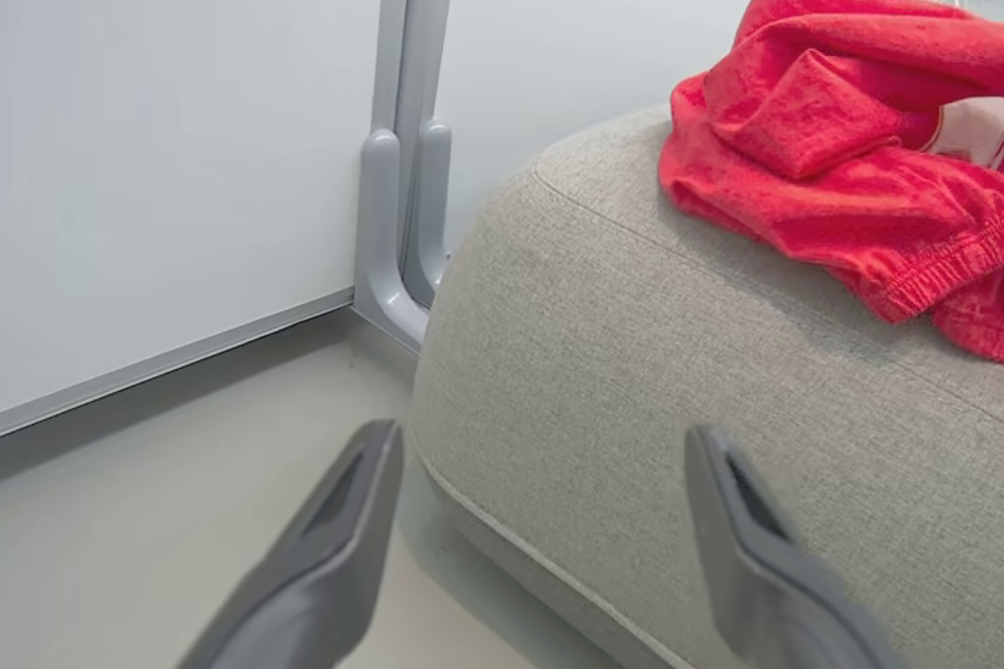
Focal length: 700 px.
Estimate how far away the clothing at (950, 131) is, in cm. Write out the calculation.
True size ≈ 12.8 cm
Endpoints: (883, 318), (991, 22)
Size in pixels = sqrt((991 - 883)^2 + (318 - 22)^2) = 315 px
Depth = focal length * true size / size in pixels = 700 * 12.8 / 315 = 28.4 cm
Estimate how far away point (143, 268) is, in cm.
51.8
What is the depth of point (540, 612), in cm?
54.9
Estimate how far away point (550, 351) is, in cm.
38.1
